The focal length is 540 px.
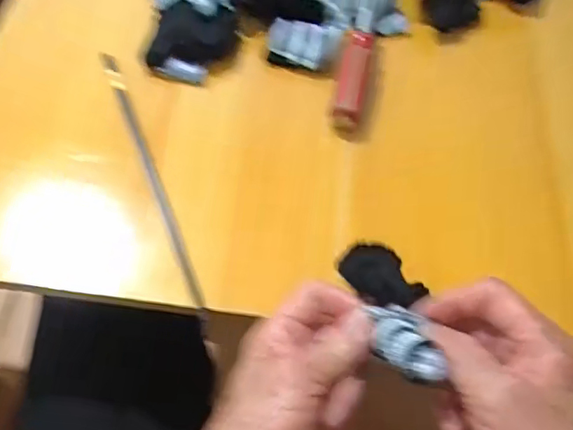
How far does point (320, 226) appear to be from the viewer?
372mm

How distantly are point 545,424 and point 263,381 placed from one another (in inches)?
4.93

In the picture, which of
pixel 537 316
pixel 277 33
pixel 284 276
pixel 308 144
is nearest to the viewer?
pixel 537 316

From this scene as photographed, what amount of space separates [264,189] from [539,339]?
0.20 meters

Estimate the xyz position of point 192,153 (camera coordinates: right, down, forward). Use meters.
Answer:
(-0.069, -0.045, 0.396)

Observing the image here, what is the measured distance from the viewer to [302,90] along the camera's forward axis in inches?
17.18

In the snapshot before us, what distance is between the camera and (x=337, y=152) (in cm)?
39.2

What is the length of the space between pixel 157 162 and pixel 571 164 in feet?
1.03

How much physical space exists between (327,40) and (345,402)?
0.28 m

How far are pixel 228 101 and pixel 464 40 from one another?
220mm

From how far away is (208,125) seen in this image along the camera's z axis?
417mm

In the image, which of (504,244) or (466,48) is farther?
(466,48)

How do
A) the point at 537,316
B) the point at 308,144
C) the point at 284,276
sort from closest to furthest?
the point at 537,316, the point at 284,276, the point at 308,144

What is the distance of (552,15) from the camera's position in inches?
19.44

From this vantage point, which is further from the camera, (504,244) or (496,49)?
(496,49)

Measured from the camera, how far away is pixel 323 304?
0.984 ft

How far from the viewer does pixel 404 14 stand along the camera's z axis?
482mm

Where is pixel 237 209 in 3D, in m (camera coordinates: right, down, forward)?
(-0.034, -0.004, 0.373)

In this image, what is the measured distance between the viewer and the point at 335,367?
26.6 centimetres

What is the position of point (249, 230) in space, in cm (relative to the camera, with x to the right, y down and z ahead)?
(-2.6, 1.1, 36.8)

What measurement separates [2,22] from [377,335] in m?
0.40

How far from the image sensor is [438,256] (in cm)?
37.4

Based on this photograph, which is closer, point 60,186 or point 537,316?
point 537,316
